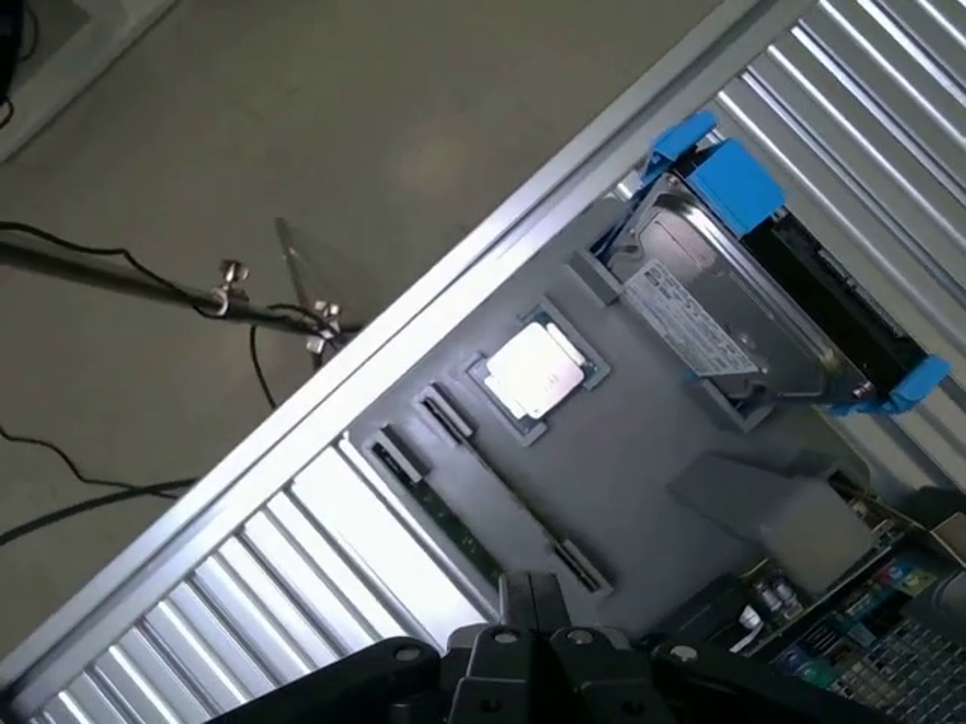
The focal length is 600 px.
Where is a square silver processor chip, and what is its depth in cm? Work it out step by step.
Pixel: (535, 370)
Endpoints: (500, 402), (569, 341)
Size in the image = √((569 − 500)² + (402 − 341)²) = 92 px
Actual size ≈ 5.0 cm
Depth = focal length × actual size ÷ size in the image = 600 × 5.0 ÷ 92 = 32.6 cm
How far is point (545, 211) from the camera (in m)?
0.35
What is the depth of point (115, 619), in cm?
34.8
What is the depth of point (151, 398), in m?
1.20
